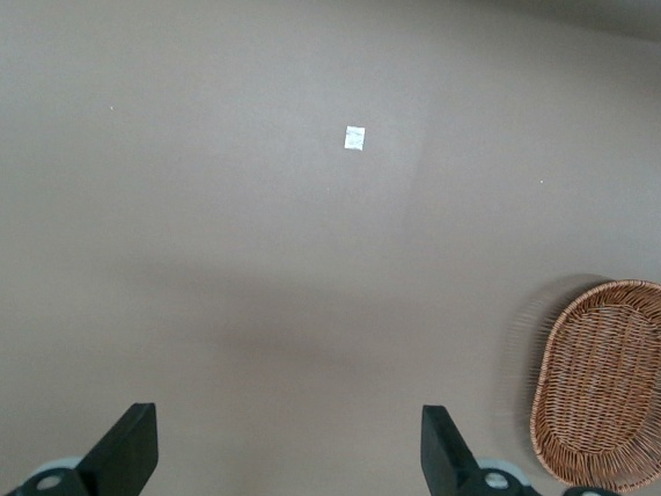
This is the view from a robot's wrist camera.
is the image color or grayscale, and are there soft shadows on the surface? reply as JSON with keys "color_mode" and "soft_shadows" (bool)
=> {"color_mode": "color", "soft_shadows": true}
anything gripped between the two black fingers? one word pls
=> No
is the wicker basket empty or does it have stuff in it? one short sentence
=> The visible part of the basket is empty.
From this vantage point, how far off is the spot at pixel (389, 428)? In centimeters, please.
=> ~63.8 cm
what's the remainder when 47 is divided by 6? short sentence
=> The remainder is 5.
The basket seen at (609, 386) is how far from the camera? In centimeters, please.
=> ~63.9 cm
